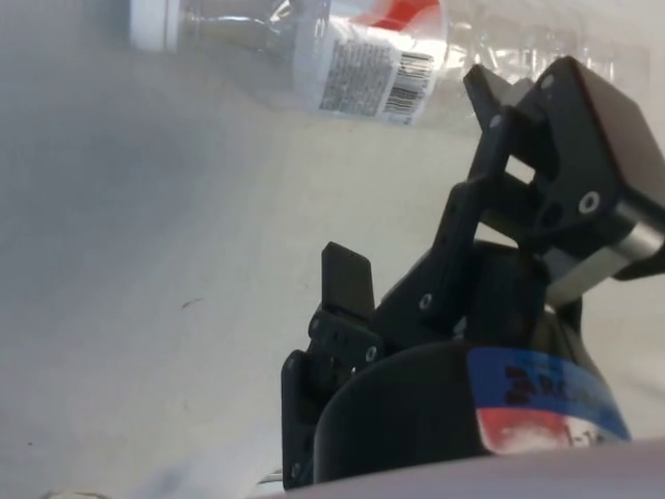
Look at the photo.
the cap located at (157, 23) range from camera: 246 mm
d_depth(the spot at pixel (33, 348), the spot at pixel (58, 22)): 153 mm
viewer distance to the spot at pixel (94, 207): 360 mm
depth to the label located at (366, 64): 251 mm
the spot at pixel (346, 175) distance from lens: 371 mm
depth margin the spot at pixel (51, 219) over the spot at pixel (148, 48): 106 mm
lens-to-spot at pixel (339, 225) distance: 399 mm
